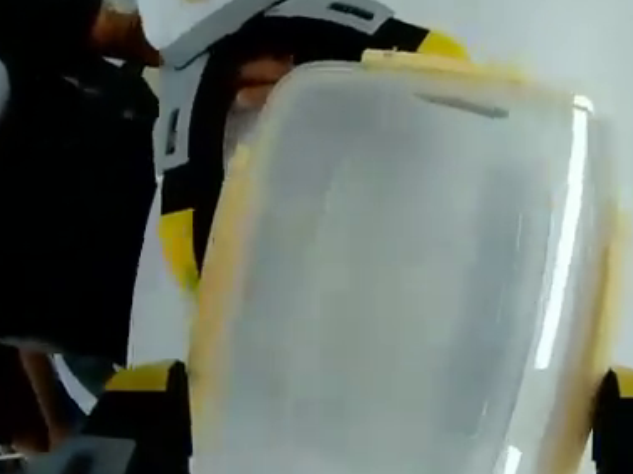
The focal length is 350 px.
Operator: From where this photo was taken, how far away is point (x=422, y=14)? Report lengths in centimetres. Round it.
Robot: About 21 centimetres.
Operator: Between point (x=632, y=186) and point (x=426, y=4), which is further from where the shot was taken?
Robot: Point (x=426, y=4).
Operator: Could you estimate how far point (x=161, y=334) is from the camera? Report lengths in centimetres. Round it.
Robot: About 24 centimetres.
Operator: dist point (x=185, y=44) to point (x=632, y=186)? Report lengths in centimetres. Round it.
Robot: About 25 centimetres.
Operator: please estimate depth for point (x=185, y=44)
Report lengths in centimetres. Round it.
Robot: About 14 centimetres.
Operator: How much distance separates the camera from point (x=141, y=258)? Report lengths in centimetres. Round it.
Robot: About 26 centimetres.
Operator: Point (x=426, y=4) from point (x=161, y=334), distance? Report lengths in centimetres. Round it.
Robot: About 31 centimetres.
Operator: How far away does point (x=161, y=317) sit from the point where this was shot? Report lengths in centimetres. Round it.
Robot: About 24 centimetres.
